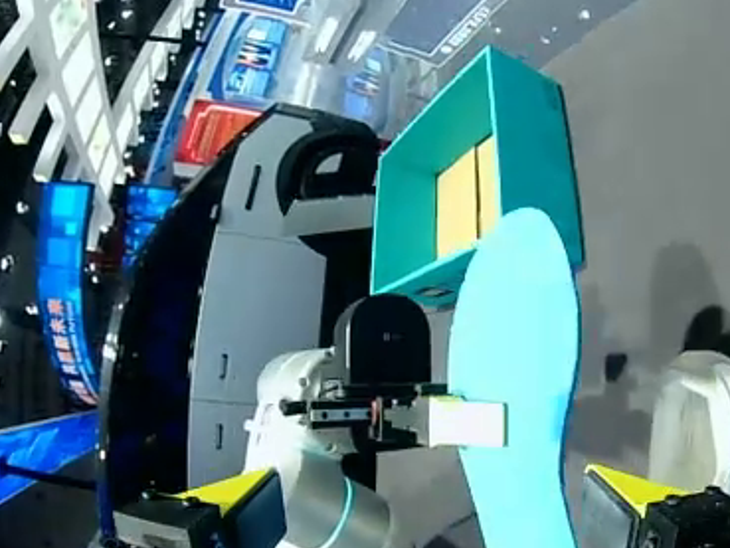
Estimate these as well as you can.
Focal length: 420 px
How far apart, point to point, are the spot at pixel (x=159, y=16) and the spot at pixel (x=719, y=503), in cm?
839 cm
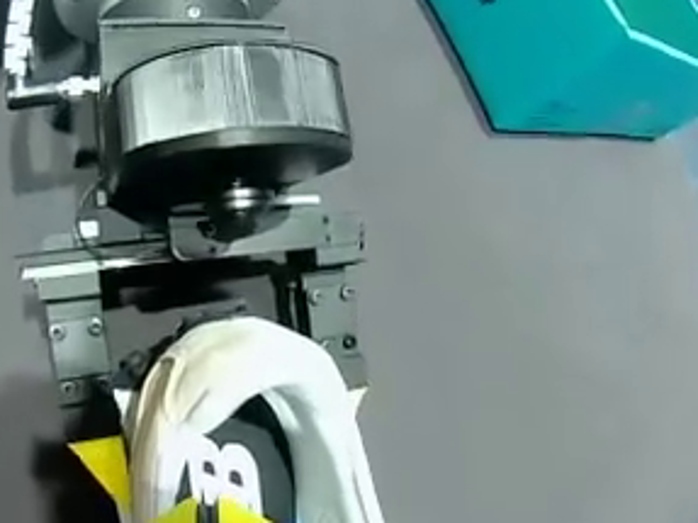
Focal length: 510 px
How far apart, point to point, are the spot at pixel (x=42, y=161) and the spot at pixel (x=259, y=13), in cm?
13 cm
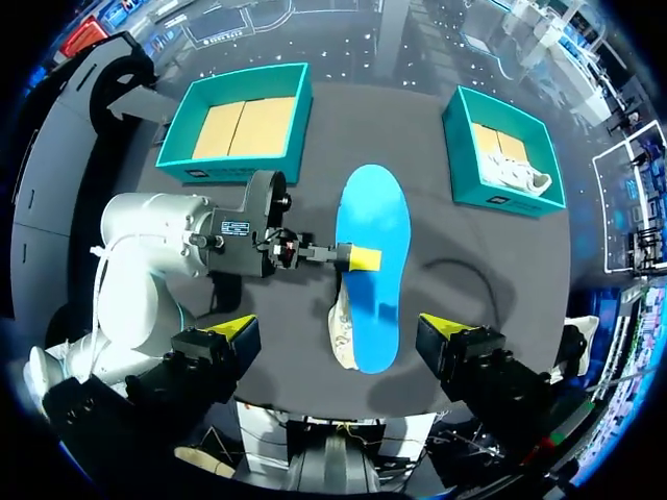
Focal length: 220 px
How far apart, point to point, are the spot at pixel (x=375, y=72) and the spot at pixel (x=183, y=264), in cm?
68 cm
